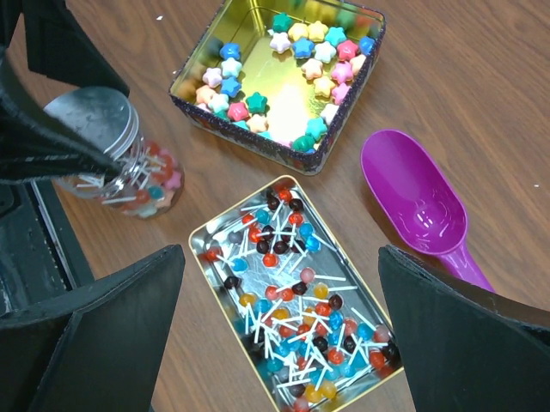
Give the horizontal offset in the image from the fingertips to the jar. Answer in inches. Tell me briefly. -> Probably 5.0 in left.
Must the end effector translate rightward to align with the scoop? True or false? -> True.
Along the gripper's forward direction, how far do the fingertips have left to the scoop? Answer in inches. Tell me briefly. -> Roughly 5.5 in ahead of the tips.
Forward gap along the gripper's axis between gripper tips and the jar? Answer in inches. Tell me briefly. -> I'd say 5.6 in.
